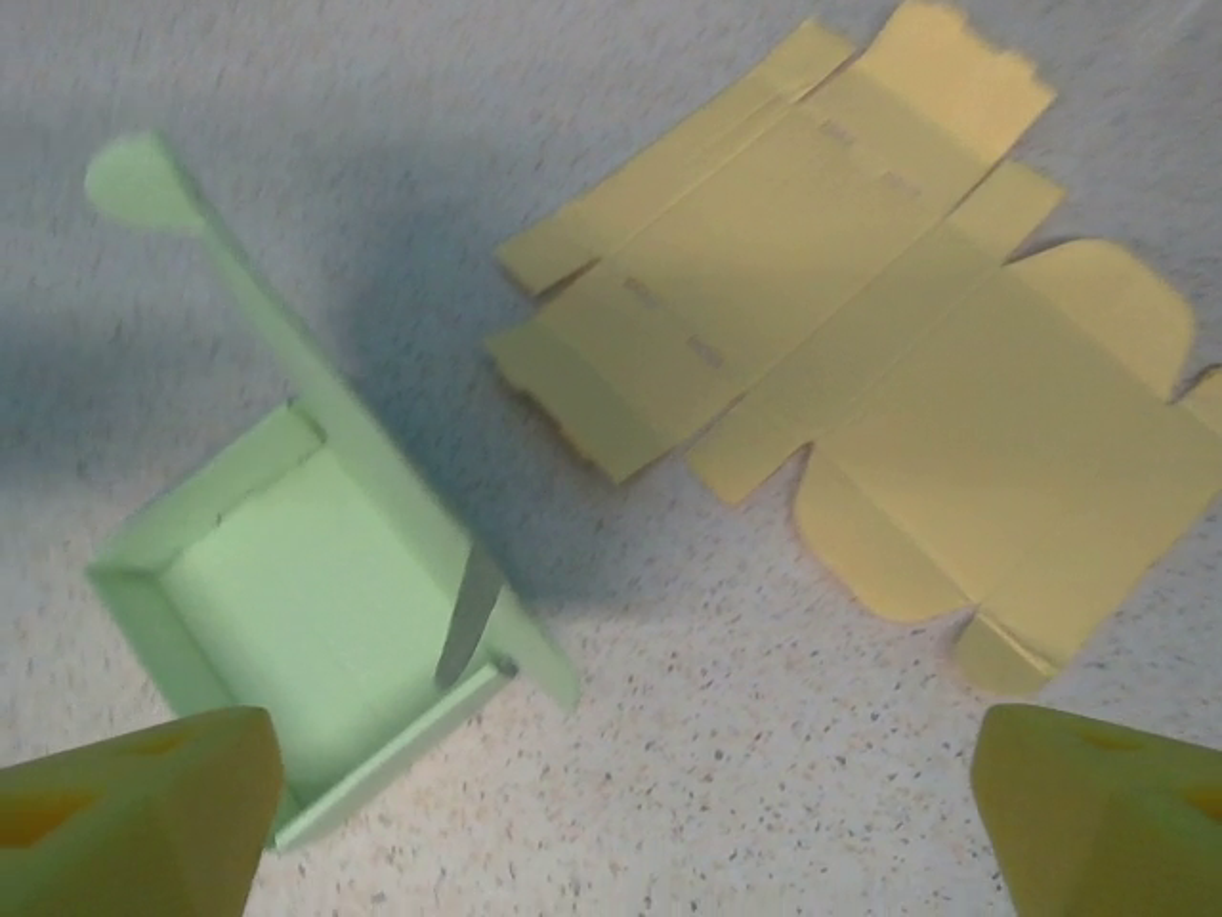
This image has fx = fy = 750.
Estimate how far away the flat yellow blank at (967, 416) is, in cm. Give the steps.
Physical size ≈ 31.5 cm
Endpoints: (674, 131), (1137, 581)
Size in pixels = √((1137 − 674)² + (581 − 131)²) = 646 px
Depth = focal length × physical size ÷ size in pixels = 750 × 31.5 ÷ 646 = 36.6 cm
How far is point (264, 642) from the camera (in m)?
0.33
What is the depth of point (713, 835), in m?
0.30
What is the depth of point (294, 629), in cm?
33.1
